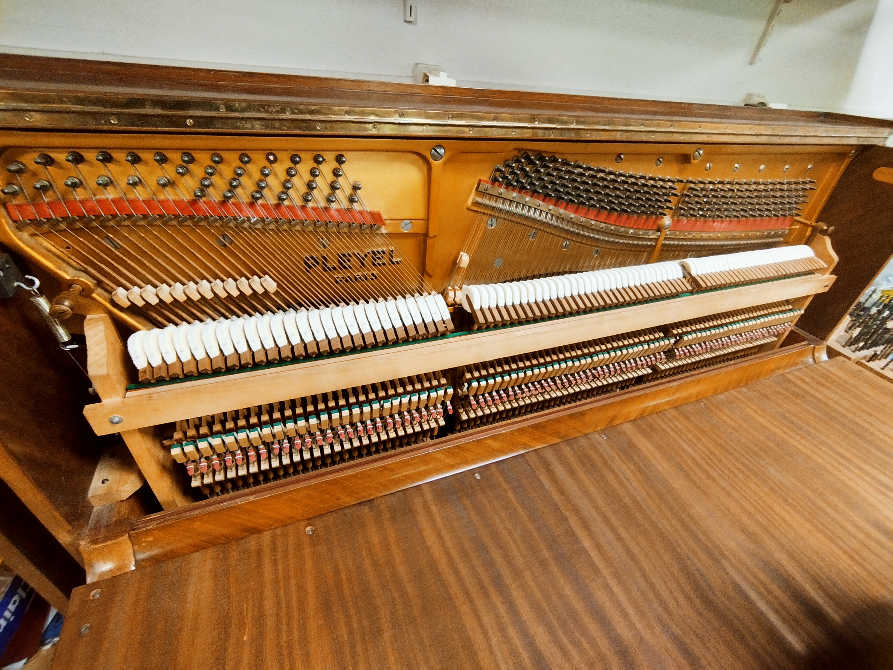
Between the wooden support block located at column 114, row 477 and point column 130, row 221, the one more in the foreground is point column 130, row 221.
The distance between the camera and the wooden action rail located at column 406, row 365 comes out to 775 millimetres.
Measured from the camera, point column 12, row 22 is 882 millimetres away.
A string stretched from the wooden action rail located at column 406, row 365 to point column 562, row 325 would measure 300 millimetres.
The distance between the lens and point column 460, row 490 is 830 millimetres.
